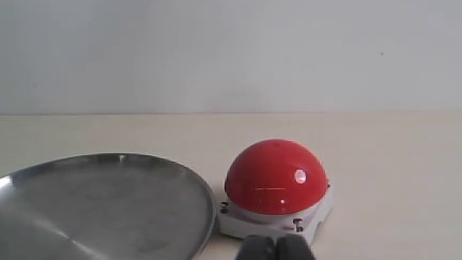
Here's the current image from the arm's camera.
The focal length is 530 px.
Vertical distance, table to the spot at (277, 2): 0.154 m.
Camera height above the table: 0.288 m.
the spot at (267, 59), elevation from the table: 0.080 m.
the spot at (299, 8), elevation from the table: 0.147 m.
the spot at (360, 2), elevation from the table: 0.152 m.
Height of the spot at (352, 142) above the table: 0.000 m.
